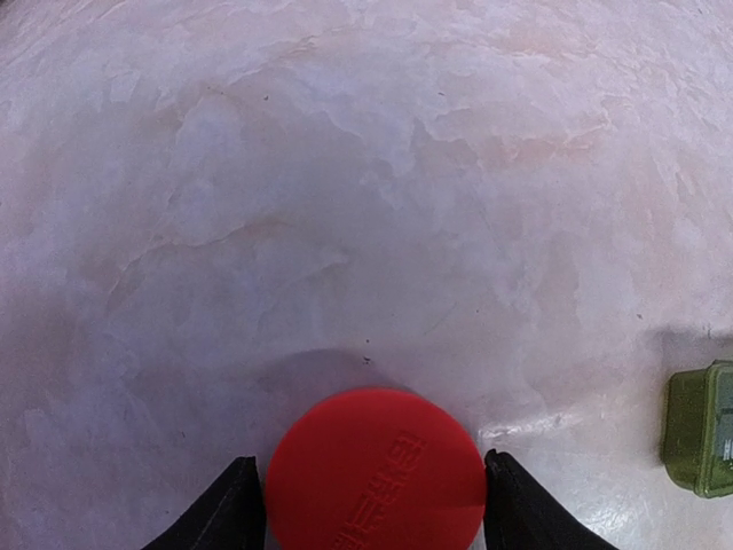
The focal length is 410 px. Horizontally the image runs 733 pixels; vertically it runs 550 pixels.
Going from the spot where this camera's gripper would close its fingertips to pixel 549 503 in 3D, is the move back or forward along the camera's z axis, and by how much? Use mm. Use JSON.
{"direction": "back", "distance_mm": 28}

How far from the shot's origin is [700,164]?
130 millimetres

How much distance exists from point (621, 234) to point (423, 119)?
0.256 feet

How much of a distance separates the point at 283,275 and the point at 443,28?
0.116m

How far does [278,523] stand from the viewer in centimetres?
7.8

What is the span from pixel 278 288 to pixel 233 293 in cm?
1.3

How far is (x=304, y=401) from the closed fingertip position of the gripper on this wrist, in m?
0.027

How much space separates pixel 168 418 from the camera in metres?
0.100

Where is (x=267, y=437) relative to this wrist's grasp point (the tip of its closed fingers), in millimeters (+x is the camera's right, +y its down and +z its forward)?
(-28, -8, 6)

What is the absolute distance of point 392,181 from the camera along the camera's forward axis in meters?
0.120

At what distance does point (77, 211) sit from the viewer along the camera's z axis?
115mm

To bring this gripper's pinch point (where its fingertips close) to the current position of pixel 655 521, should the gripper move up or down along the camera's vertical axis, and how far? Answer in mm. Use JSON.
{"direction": "down", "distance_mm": 32}

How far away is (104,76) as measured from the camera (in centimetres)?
13.1

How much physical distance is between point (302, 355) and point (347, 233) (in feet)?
0.121

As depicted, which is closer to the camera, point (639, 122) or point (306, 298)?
point (306, 298)

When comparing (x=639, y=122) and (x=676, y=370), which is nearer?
(x=676, y=370)

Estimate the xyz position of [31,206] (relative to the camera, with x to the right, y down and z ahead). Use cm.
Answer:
(-12.8, -2.6, 11.5)

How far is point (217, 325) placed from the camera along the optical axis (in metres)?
0.107

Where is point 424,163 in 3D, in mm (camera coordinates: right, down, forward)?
(18, -35, 122)

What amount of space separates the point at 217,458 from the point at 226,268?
0.177ft

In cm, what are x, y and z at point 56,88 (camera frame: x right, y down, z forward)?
(-13.9, -8.4, 13.0)

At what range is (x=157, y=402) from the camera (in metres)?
0.101

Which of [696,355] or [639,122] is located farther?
[639,122]

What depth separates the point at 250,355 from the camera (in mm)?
106

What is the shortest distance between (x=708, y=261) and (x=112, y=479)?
221mm
